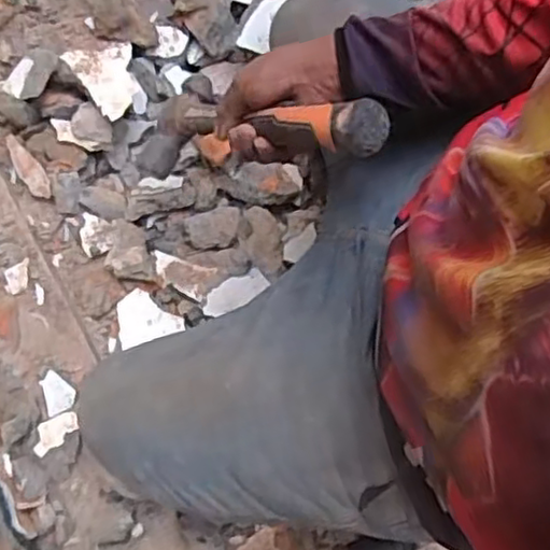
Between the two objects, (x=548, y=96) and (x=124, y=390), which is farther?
(x=124, y=390)

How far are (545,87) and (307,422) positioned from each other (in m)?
0.340

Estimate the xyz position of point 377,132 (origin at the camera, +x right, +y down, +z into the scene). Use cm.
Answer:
(6.8, -9.4, 46.4)

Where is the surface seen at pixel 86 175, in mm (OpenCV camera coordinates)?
(-217, -117, 839)

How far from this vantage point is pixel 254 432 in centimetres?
57.6

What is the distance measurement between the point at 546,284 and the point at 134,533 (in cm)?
59.3

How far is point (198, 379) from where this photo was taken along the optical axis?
62.5 centimetres

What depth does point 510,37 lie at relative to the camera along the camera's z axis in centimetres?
46.5

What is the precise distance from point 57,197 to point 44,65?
0.148m

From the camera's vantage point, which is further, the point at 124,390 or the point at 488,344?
the point at 124,390

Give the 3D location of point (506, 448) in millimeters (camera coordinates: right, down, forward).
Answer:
(82, 60, 253)

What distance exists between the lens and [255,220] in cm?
82.7

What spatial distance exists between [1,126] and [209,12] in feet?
0.906

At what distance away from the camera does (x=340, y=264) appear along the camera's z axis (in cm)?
59.8

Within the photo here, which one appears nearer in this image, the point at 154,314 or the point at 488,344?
the point at 488,344

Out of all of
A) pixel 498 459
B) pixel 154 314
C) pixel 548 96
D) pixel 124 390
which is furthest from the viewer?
pixel 154 314

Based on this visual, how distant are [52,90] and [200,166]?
187 millimetres

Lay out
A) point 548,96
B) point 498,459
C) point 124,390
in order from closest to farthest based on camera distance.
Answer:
point 498,459 → point 548,96 → point 124,390

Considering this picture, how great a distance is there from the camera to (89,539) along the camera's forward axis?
753mm

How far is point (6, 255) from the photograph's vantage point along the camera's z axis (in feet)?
2.627

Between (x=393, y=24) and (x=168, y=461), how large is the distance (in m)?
0.393

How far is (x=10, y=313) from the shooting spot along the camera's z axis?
0.799 meters

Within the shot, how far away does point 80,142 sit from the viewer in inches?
32.52
